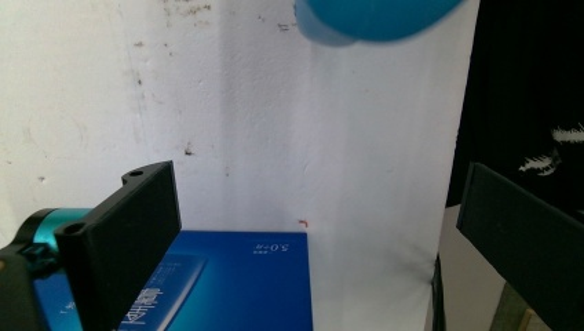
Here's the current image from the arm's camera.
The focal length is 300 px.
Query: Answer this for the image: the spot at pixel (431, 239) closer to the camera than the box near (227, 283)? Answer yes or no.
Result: No.
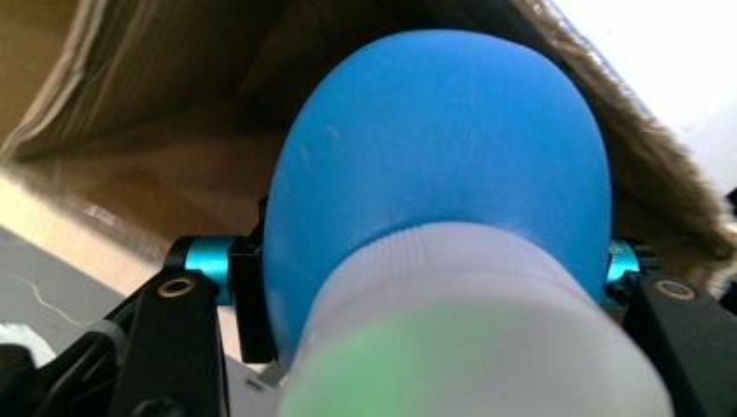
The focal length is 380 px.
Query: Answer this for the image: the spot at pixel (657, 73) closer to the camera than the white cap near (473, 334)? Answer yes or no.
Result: No.
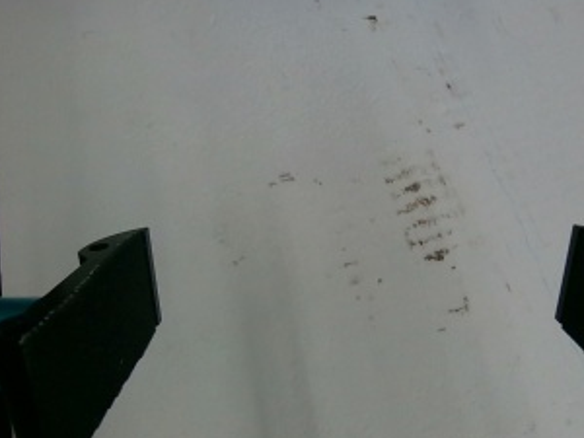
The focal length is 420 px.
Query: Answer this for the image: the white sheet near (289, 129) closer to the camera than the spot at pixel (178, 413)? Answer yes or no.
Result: No.
